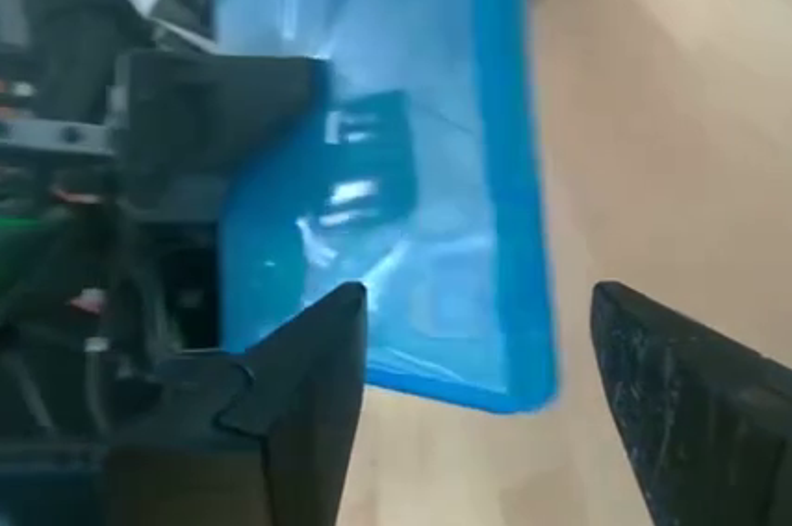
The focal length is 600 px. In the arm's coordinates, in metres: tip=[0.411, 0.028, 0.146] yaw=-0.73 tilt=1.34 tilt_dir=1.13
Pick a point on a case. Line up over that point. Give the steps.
Case: at (399, 137)
Going straight down, the gripper lands at: (511, 321)
Offset right in the image ~ -0.007 m
Offset up in the image ~ 0.046 m
Image right, in the arm's axes = (cos(yaw), sin(yaw)) = (cos(-0.73), sin(-0.73)) = (0.745, -0.667)
Image up, in the arm's axes = (-sin(yaw), cos(yaw)) = (0.667, 0.745)
Move = offset right * image right + offset up * image up = -0.007 * (0.745, -0.667) + 0.046 * (0.667, 0.745) = (0.025, 0.039) m
Target = tip + move = (0.411, 0.028) + (0.025, 0.039) = (0.436, 0.067) m
Length of the move = sqrt(0.025**2 + 0.039**2) = 0.046 m
Lined up before the move (within 0.02 m)? 0.046 >= 0.02, so no
